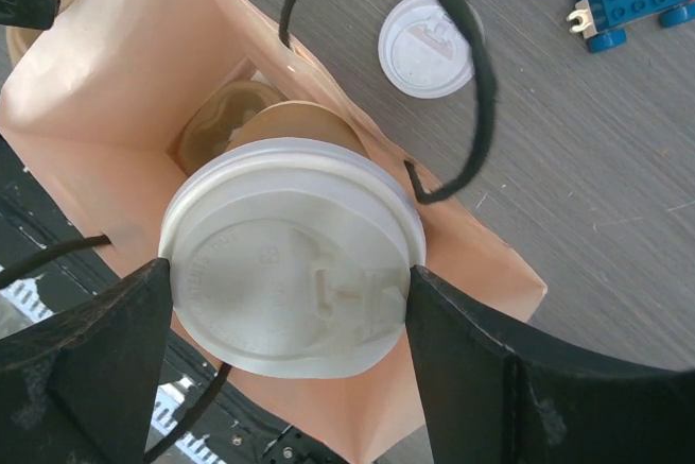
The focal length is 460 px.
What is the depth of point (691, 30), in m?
0.410
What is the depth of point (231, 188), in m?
0.130
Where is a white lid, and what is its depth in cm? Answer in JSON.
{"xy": [292, 236], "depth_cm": 13.1}
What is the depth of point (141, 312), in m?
0.114
